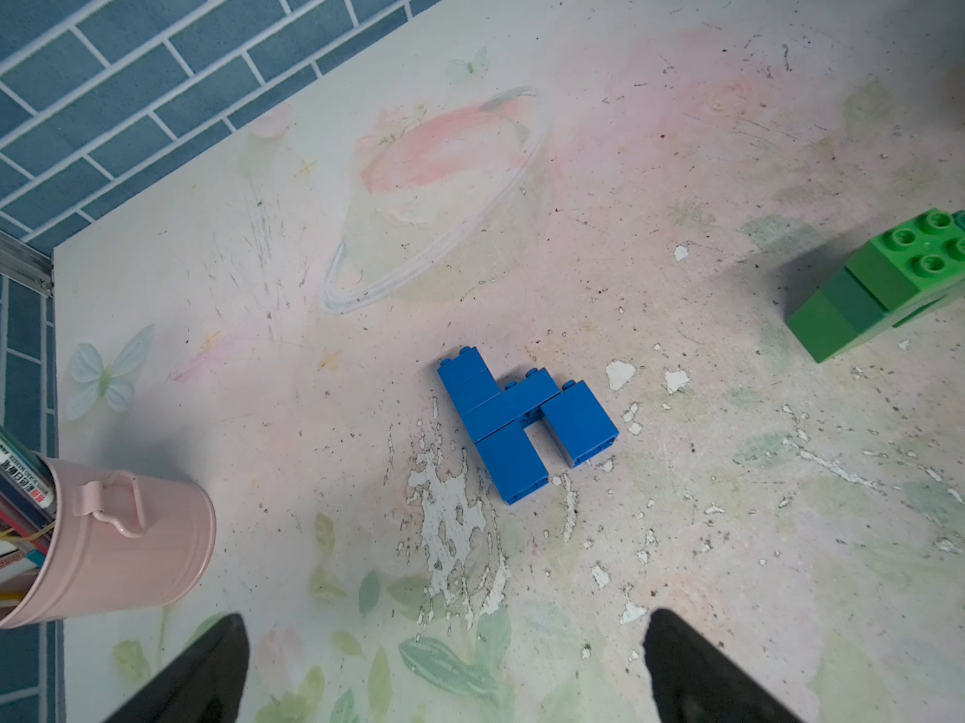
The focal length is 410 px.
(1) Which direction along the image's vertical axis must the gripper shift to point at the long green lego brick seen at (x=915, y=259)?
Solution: Up
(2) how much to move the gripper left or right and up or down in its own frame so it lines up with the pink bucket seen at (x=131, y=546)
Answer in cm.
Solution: 20.1 cm left; 11.4 cm down
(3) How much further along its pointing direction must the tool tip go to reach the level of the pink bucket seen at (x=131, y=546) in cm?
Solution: 12.7 cm
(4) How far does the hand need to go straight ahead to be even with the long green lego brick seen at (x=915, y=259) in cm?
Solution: 13.1 cm
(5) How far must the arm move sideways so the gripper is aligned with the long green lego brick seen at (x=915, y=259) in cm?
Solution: 21.8 cm right
